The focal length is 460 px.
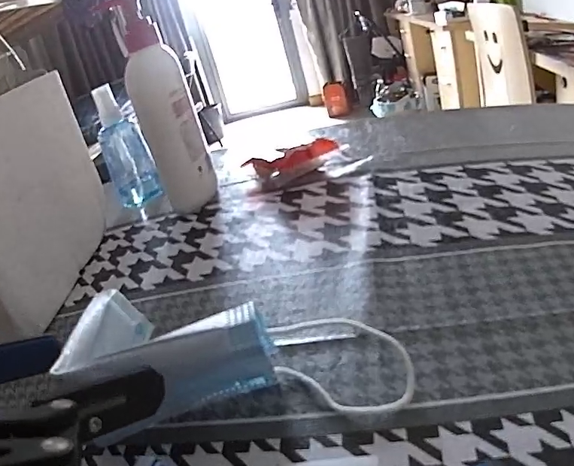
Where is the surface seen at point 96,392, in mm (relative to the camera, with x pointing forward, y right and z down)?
(135, -63, 49)

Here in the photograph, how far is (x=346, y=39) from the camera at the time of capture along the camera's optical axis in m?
3.057

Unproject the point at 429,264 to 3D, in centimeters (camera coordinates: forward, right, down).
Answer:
(24.3, 7.7, 1.5)

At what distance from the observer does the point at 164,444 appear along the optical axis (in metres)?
0.178

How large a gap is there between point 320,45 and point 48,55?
94.43 inches

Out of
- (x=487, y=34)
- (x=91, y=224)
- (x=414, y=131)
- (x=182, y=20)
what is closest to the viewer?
(x=91, y=224)

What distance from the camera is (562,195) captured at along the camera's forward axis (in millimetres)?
280

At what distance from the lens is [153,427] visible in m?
0.188

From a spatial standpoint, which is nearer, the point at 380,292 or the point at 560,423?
the point at 560,423

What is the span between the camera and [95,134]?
9.653 feet

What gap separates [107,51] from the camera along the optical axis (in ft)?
11.798

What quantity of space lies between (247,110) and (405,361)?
4.012m

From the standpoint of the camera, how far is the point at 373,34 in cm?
301.6

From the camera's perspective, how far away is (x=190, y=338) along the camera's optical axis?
0.163m

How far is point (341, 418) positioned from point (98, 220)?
311 mm

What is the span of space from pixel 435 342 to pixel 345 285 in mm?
65

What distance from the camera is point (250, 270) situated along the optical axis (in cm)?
28.3

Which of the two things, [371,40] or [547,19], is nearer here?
[547,19]

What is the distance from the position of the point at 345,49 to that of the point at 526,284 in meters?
3.204

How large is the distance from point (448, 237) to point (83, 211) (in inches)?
11.49

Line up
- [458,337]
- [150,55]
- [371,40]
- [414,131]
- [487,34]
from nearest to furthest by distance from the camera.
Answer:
[458,337] → [150,55] → [414,131] → [487,34] → [371,40]

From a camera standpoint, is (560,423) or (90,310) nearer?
(560,423)

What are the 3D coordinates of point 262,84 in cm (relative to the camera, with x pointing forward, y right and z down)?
(389.8, -21.9, -131.2)
